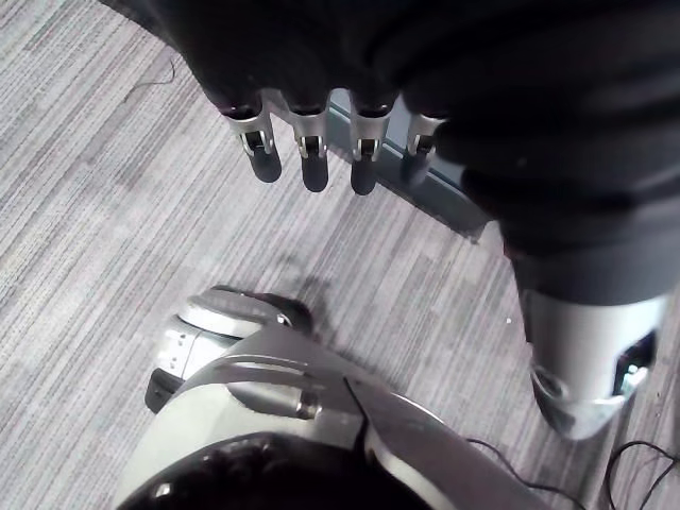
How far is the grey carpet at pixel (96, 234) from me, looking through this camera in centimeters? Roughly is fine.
The camera is 53 centimetres from the grey carpet at pixel (96, 234).

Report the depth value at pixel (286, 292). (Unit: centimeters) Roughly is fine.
About 58 centimetres from the camera.

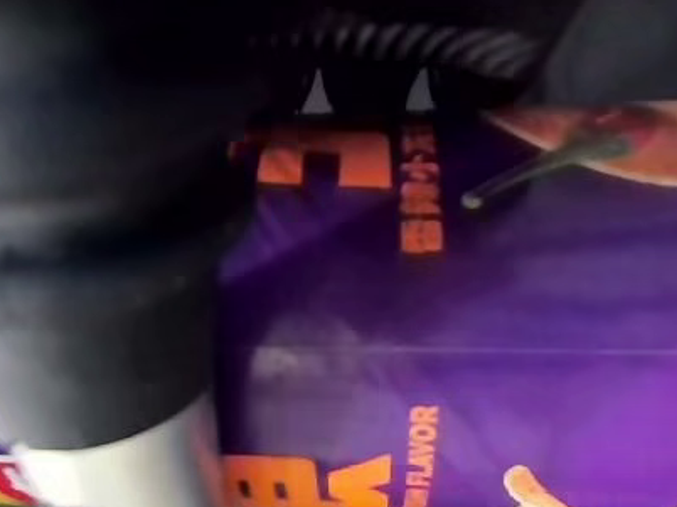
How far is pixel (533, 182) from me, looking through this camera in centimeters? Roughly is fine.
The camera is 8 centimetres from pixel (533, 182).

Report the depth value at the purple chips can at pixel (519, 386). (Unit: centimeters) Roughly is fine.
About 7 centimetres from the camera.

